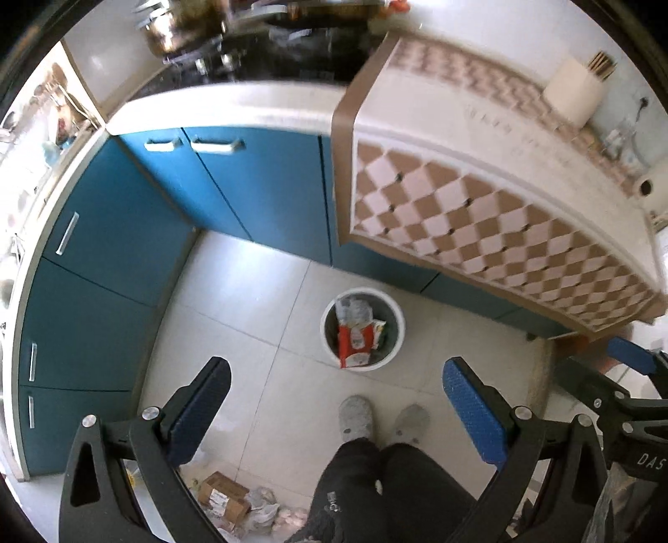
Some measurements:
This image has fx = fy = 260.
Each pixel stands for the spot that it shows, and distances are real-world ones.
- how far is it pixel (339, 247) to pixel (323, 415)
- 0.618 meters
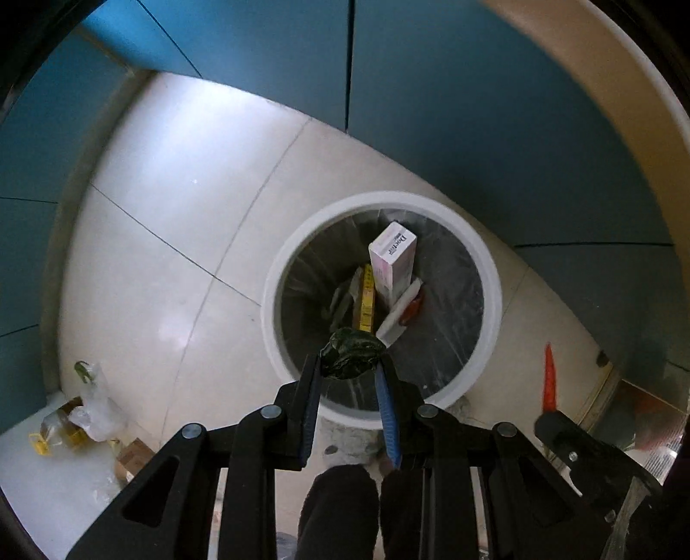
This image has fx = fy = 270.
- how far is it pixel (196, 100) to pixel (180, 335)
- 0.549 meters
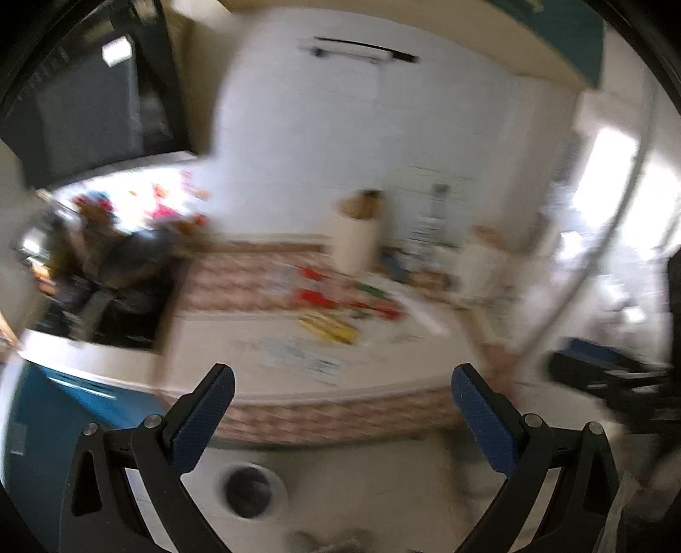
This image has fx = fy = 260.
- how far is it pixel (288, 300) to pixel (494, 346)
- 0.636 meters
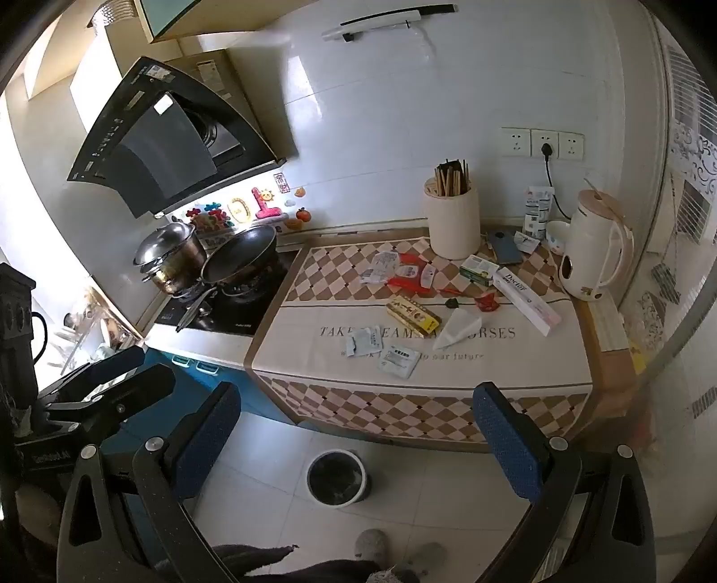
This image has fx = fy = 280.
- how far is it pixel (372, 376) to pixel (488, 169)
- 0.630 meters
